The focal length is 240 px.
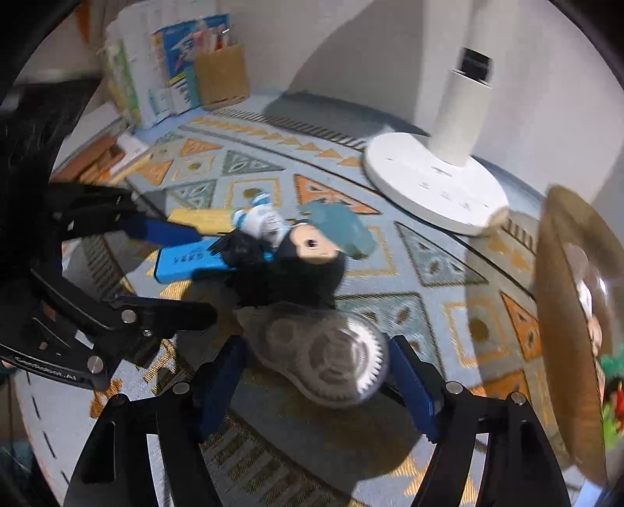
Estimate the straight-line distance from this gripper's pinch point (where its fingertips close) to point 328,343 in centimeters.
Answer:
2.0

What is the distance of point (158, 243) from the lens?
13.9cm

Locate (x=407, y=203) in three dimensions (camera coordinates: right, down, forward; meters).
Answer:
(0.072, -0.057, 0.172)

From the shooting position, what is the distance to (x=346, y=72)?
260mm

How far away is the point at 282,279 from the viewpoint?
0.111 meters

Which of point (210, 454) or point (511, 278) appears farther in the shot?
point (511, 278)

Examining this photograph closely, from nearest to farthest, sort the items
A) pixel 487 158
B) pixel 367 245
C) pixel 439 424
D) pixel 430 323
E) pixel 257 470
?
pixel 439 424 < pixel 257 470 < pixel 430 323 < pixel 367 245 < pixel 487 158

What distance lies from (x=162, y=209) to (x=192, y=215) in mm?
56

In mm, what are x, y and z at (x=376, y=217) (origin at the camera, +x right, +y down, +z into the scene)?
(47, -45, 177)

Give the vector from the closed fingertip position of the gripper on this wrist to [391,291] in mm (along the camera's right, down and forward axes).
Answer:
(46, -27, 14)

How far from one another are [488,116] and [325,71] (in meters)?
0.248

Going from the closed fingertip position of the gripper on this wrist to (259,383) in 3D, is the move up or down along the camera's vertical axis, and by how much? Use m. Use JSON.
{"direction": "down", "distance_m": 0.018}

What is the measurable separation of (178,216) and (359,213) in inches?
5.57

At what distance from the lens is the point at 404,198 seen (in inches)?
6.75

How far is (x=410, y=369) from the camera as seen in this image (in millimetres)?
83

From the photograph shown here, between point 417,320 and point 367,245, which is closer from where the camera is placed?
point 417,320

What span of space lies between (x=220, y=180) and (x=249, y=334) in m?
0.159

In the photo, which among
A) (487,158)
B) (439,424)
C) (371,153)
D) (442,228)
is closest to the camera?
(439,424)

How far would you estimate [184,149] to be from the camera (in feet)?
0.820

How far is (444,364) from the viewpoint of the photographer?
11.7 centimetres

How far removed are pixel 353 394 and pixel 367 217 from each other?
0.128 m

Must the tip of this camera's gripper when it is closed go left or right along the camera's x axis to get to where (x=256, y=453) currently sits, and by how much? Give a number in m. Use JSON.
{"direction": "left", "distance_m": 0.030}

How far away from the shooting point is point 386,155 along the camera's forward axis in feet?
0.662

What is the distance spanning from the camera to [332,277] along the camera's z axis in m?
0.109

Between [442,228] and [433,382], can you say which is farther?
[442,228]

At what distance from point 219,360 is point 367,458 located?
0.085 m

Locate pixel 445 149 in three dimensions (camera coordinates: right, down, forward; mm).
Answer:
(135, -130, 198)
